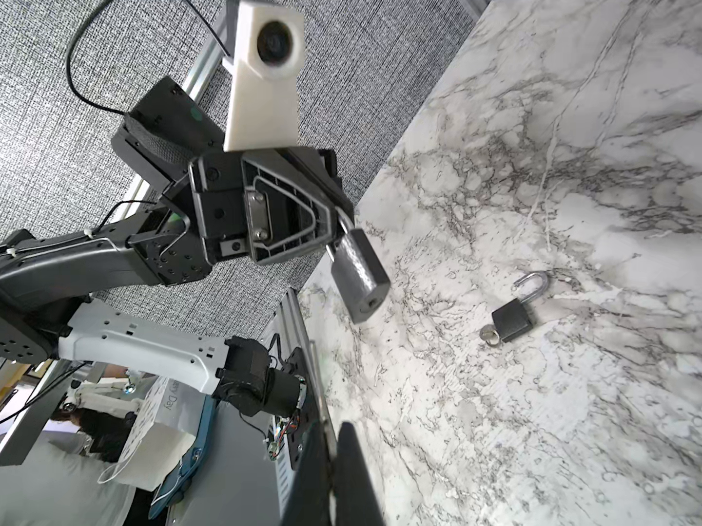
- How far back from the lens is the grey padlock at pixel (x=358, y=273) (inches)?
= 5
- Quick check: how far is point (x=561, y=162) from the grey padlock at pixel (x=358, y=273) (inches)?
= 13
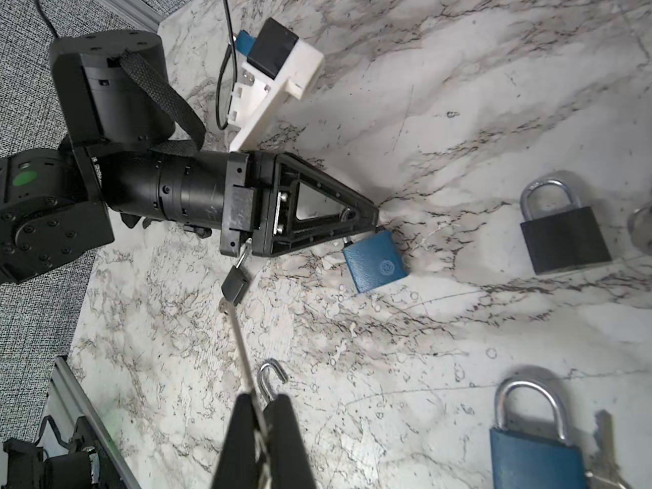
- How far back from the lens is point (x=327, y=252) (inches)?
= 12
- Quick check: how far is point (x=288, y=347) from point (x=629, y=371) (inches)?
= 8
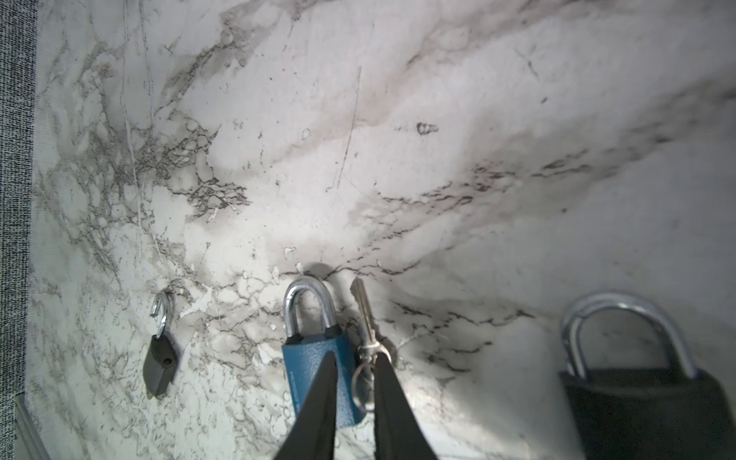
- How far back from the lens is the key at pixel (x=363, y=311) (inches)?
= 5
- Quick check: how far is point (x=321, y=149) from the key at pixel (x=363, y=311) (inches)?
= 3
